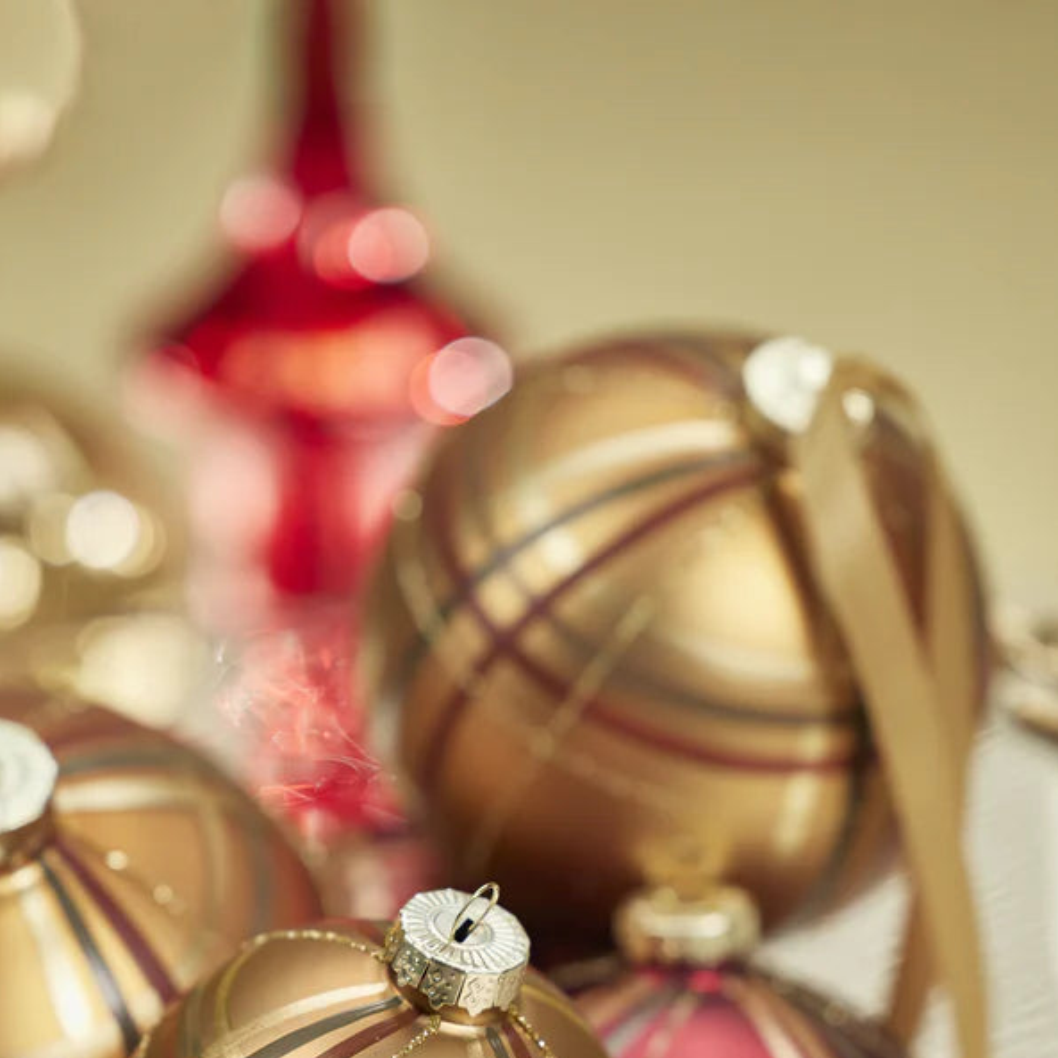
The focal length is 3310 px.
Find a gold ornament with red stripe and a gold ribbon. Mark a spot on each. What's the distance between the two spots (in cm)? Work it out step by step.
Gold ornament with red stripe: pixel (691, 641), depth ~ 48.8 cm
Gold ribbon: pixel (907, 696), depth ~ 48.7 cm
Gap in the image plane ~ 3.3 cm
Depth gap = 48.8 - 48.7 = 0.1 cm
Distance = sqrt(gap in the image plane**2 + depth gap**2) = sqrt(3.3**2 + 0.1**2) = 3.3 cm
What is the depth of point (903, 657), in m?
0.49
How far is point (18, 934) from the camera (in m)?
0.45
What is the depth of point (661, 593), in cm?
48.9
